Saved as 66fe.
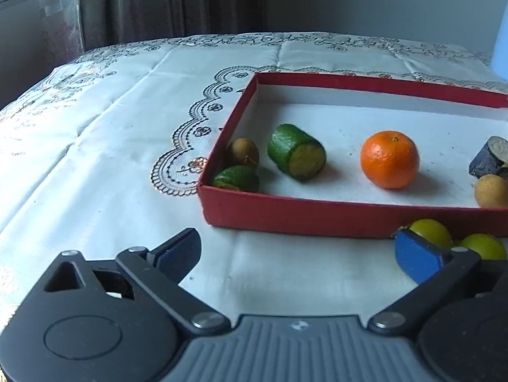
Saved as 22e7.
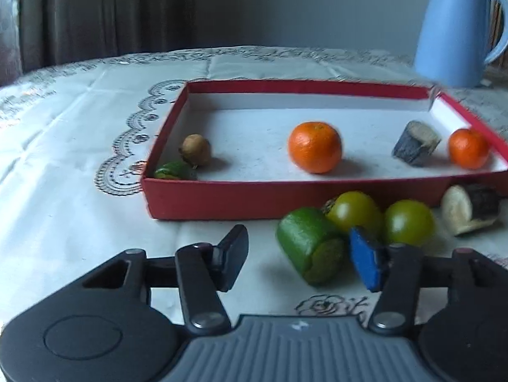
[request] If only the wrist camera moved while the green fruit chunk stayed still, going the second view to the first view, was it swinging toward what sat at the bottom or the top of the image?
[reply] The bottom.
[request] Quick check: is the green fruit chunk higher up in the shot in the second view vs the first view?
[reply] No.
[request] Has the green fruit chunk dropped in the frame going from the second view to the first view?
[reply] No.
